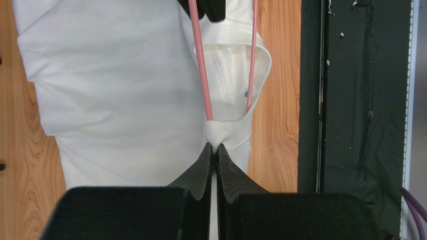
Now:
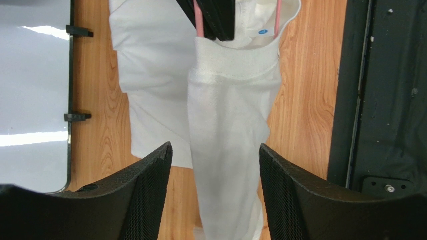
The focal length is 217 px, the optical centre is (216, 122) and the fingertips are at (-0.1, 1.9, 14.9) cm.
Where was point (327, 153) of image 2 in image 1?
[295, 184]
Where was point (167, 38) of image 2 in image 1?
[102, 64]
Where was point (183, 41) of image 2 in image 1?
[123, 66]
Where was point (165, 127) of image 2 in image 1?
[110, 172]
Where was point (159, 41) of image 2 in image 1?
[90, 68]
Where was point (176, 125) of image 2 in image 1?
[124, 168]
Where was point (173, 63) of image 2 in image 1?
[112, 93]
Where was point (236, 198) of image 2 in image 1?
out of view
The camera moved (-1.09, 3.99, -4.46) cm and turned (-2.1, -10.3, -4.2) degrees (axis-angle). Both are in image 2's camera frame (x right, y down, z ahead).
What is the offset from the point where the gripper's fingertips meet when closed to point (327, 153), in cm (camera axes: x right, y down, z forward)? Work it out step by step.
Match in image 1: (295, 184)
Lens distortion: small
With the camera's turn undone = (295, 184) rotated by (2.1, 10.3, 4.2) degrees = (337, 188)
Shift in y = 188 − 153 = 35 px
Pixels from centre = 188 − 122 = 66 px
Depth = (focal length × move down − pixels from centre × move ahead) ÷ shift = (217 × 3.99 − 66 × (-4.46)) ÷ 35 = (865.83 − (-294.36)) ÷ 35 = 1160.19 ÷ 35 = 33.1 cm
Right of the camera ≈ 17.0 cm
Down from the camera ≈ 4.9 cm
From the fingertips = (right, down, depth) − fingertips = (17.0, 4.9, 33.1) − (-0.1, 1.9, 14.9) = (17.1, 3.0, 18.2) cm
If I closed now, would that point be between the fingertips? no
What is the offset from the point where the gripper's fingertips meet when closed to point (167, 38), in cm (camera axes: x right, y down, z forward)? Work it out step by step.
Match in image 1: (102, 64)
Lens distortion: small
With the camera's turn undone = (102, 64) rotated by (2.1, 10.3, 4.2) degrees = (151, 53)
Shift in x = 151 − 167 = -16 px
Pixels from centre = 151 − 216 = -65 px
Depth = (focal length × move right − pixels from centre × move ahead) ÷ shift = (217 × (-1.09) − (-65) × (-4.46)) ÷ (-16) = (-236.53 − 289.9) ÷ (-16) = -526.43 ÷ (-16) = 32.9 cm
Right of the camera = (x − centre x) × depth ÷ focal length = (167 − 216) × 32.9 ÷ 217 = -7.4 cm
Down from the camera = (y − centre y) × depth ÷ focal length = (38 − 122) × 32.9 ÷ 217 = -12.7 cm
From the fingertips = (right, down, depth) − fingertips = (-7.4, -12.7, 32.9) − (-0.1, 1.9, 14.9) = (-7.3, -14.6, 18.0) cm
If I closed now, would that point be between the fingertips? no
